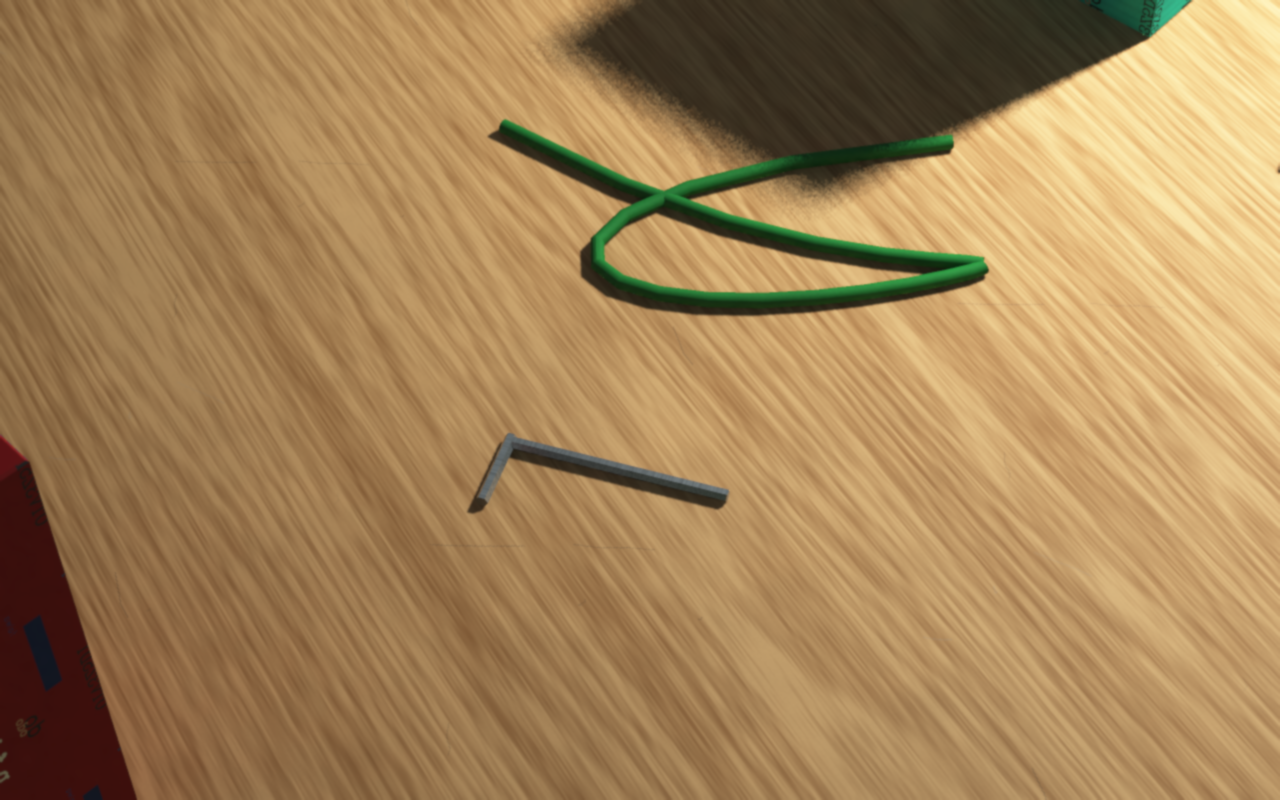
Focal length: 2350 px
(1) What's the as-the-crow-flies distance from the hex key at column 589, row 463 to the point at column 769, row 165 (centimeters)? Round it.
Solution: 16
(2) For this image, is the point at column 650, row 207 less than 100 cm away from the camera? Reply YES or NO.
Solution: YES
(3) What distance separates the point at column 769, row 165 from the camera (centimeters)? Round it.
Solution: 87
(4) Is the point at column 104, row 754 located more distant from the camera compared to the hex key at column 589, row 463? Reply YES or NO.
Solution: NO
(5) What is the distance between the camera and the point at column 83, row 342 (centimeters)? Round it.
Solution: 82
(6) Camera-to-point at column 946, row 439 range (centimeters)? Round it.
Solution: 79
(7) How far into the scene is the point at column 709, row 521, counting from the camera (centimeters)? Round it.
Solution: 77
